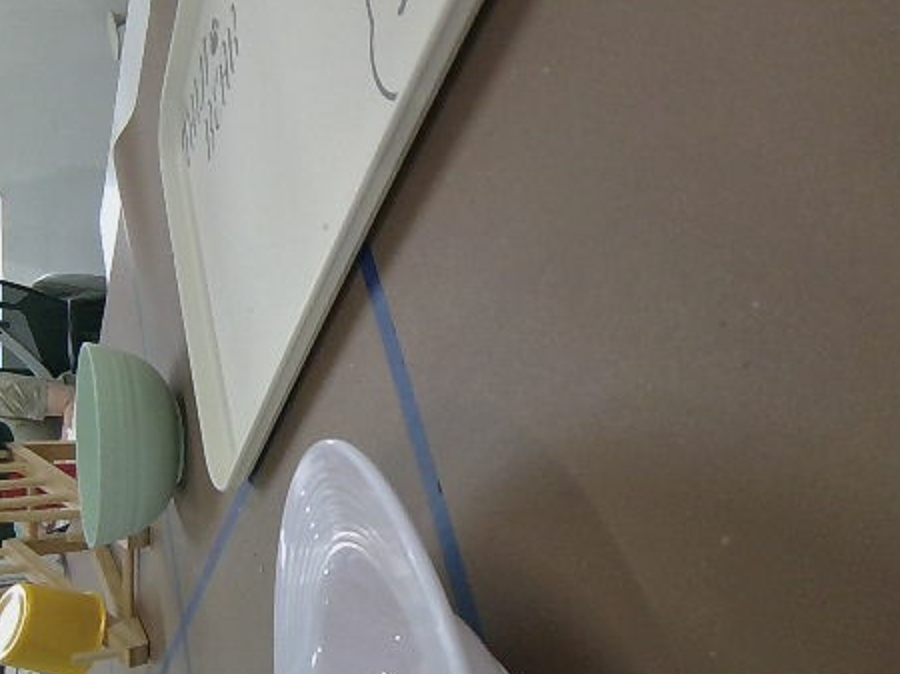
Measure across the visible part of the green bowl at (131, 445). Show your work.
Real size ≈ 11.5 cm
Opposite edges: (130, 355), (130, 535)
Size in pixels = 535 − 355 = 180 px
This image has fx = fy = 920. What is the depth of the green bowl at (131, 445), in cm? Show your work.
Distance = focal length × real size / size in pixels = 920 × 11.5 / 180 = 58.8 cm
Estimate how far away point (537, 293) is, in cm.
22.4
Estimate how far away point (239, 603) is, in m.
0.492
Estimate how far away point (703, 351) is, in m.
0.173
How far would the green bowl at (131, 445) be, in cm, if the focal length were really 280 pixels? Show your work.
Distance = focal length × real size / size in pixels = 280 × 11.5 / 180 = 17.9 cm
